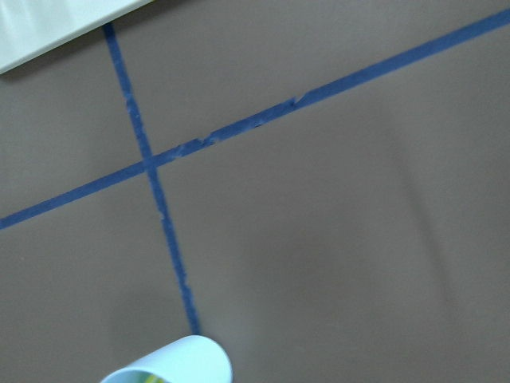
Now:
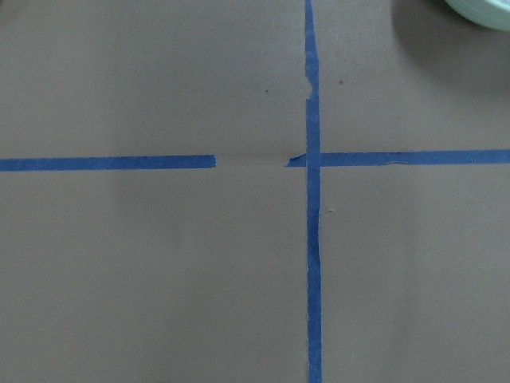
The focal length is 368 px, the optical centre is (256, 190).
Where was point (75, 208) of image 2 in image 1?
[422, 105]
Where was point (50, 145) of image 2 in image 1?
[370, 54]
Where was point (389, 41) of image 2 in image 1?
out of view
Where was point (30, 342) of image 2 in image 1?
[424, 257]
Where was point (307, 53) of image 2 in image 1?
out of view
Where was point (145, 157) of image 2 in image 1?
[482, 24]
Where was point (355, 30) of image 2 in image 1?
out of view
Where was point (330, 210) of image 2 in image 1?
out of view
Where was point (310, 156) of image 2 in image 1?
out of view
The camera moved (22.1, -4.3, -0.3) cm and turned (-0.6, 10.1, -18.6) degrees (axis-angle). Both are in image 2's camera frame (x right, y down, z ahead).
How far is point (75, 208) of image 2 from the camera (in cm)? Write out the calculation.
Same point in image 1: (422, 105)
Lens distortion: small
Corrected for the turn = (422, 105) rotated by (0.6, -10.1, 18.6) degrees = (368, 150)
Shift in x = 368 - 75 = 293 px
Pixels from centre = 368 - 256 = 112 px
Depth = (focal length * move right - pixels from centre * move ahead) / shift = (368 * 22.1 - 112 * (-0.3)) / 293 = (8132.8 - (-33.6)) / 293 = 8166.4 / 293 = 27.9 cm
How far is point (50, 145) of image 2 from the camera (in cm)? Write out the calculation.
Same point in image 1: (370, 54)
Lens distortion: small
Corrected for the turn = (370, 54) rotated by (0.6, -10.1, 18.6) degrees = (339, 88)
Shift in x = 339 - 50 = 289 px
Pixels from centre = 339 - 256 = 83 px
Depth = (focal length * move right - pixels from centre * move ahead) / shift = (368 * 22.1 - 83 * (-0.3)) / 289 = (8132.8 - (-24.9)) / 289 = 8157.7 / 289 = 28.2 cm
